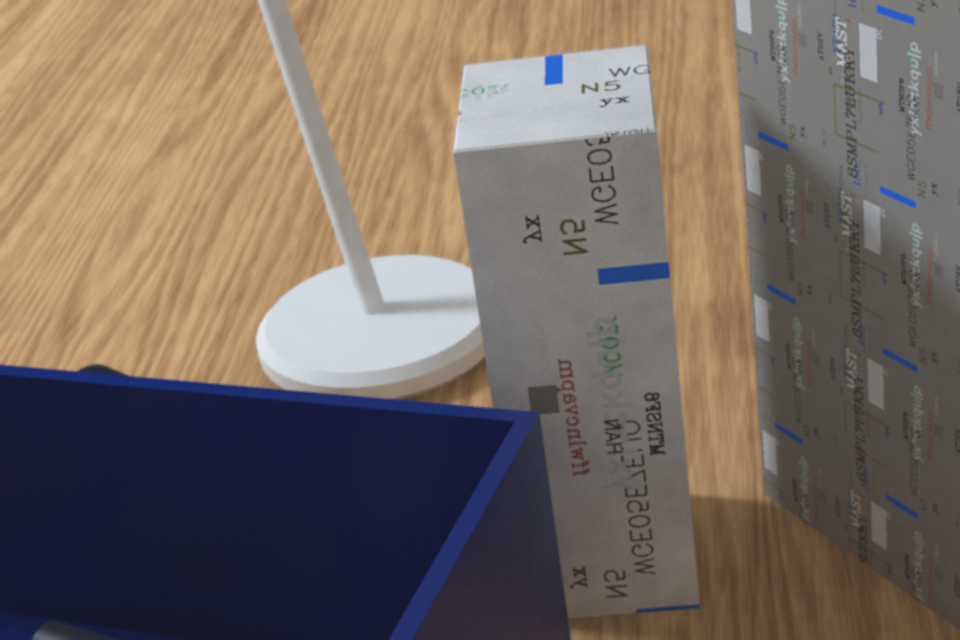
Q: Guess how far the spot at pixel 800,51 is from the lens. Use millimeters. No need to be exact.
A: 575 mm
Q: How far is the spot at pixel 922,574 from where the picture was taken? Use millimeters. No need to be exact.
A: 625 mm
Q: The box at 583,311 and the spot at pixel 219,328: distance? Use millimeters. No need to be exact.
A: 342 mm
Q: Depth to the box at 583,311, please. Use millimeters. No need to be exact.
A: 584 mm
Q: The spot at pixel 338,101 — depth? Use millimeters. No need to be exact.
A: 1120 mm
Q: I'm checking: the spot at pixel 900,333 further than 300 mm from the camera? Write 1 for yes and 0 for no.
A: 1
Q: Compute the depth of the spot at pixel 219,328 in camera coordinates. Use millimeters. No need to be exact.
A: 882 mm
